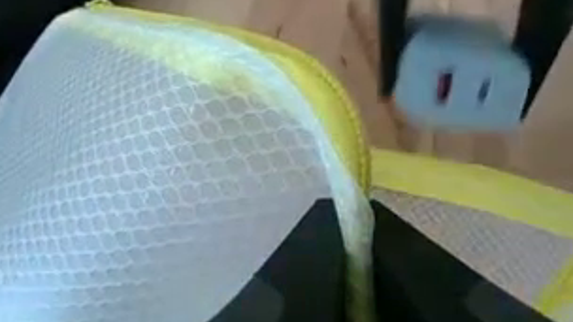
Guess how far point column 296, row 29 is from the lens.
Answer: approximately 31.7 centimetres
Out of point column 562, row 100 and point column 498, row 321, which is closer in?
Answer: point column 498, row 321
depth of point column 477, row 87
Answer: approximately 19.9 centimetres
